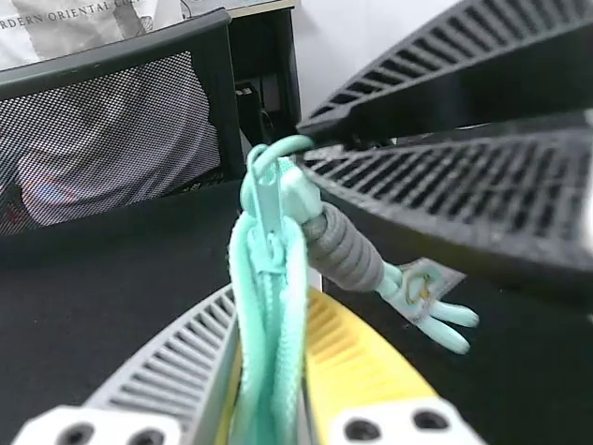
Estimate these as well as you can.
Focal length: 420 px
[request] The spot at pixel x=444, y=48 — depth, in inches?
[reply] Roughly 3.7 in from the viewpoint.
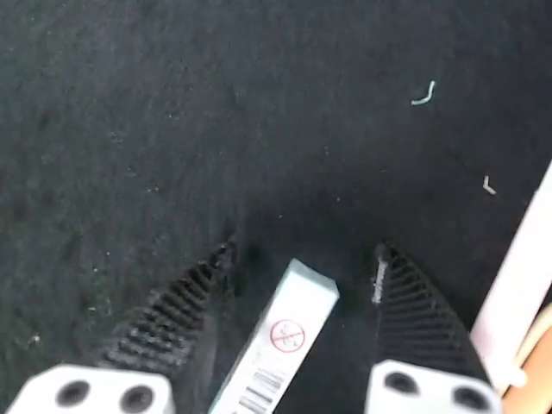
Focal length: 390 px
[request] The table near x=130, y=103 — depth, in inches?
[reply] Roughly 5.0 in from the viewpoint.
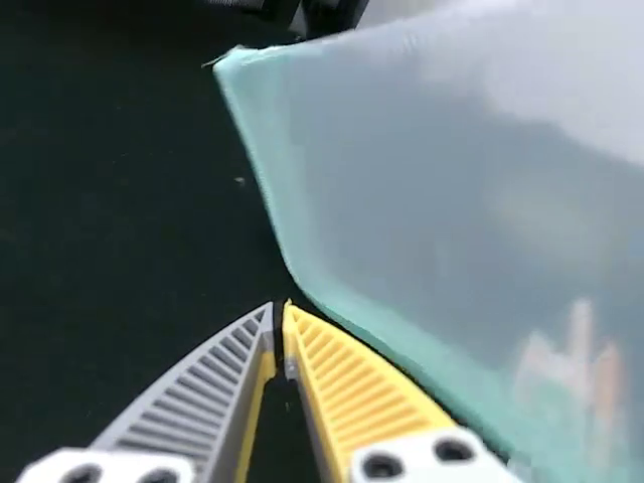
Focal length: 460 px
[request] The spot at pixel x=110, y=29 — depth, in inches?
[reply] Roughly 12.3 in from the viewpoint.
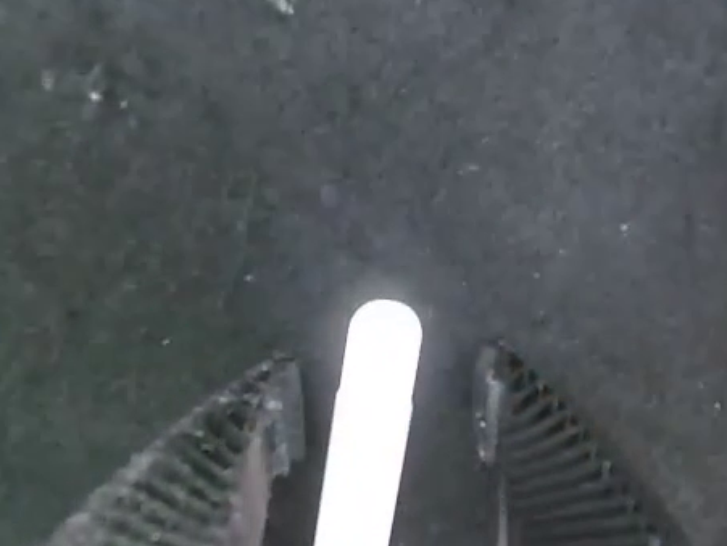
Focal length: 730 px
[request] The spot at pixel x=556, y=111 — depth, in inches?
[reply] Roughly 4.6 in from the viewpoint.
